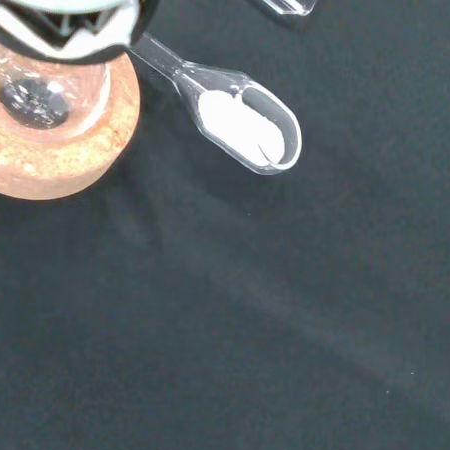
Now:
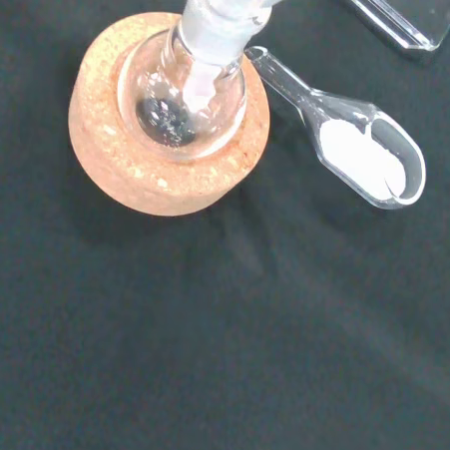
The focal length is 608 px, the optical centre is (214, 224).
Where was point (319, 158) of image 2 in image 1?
[199, 129]
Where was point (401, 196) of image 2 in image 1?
[280, 161]
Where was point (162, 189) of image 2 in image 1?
[29, 173]
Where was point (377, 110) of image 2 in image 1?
[248, 78]
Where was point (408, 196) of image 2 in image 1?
[287, 160]
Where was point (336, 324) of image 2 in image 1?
[225, 290]
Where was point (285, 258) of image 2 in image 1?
[171, 231]
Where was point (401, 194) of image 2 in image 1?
[281, 159]
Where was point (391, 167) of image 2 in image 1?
[269, 133]
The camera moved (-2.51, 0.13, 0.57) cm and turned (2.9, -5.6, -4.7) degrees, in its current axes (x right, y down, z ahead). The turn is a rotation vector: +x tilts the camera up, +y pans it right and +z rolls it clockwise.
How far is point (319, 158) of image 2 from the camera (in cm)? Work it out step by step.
Same point in image 1: (199, 129)
Lens distortion: small
Corrected for the turn = (199, 129) rotated by (-2.9, 5.6, 4.7) degrees = (265, 162)
Disparity in x = 265 - 319 = -54 px
Pixels from centre = 265 - 214 = 51 px
Depth = (focal length * move right - pixels from centre * move ahead) / disparity = (608 * (-2.51) - 51 * 0.57) / (-54) = (-1526.08 - 29.07) / (-54) = -1555.15 / (-54) = 28.8 cm
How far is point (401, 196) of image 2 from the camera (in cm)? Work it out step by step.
Same point in image 1: (280, 161)
Lens distortion: small
Corrected for the turn = (280, 161) rotated by (-2.9, 5.6, 4.7) degrees = (344, 199)
Disparity in x = 344 - 401 = -57 px
Pixels from centre = 344 - 214 = 130 px
Depth = (focal length * move right - pixels from centre * move ahead) / disparity = (608 * (-2.51) - 130 * 0.57) / (-57) = (-1526.08 - 74.1) / (-57) = -1600.18 / (-57) = 28.1 cm
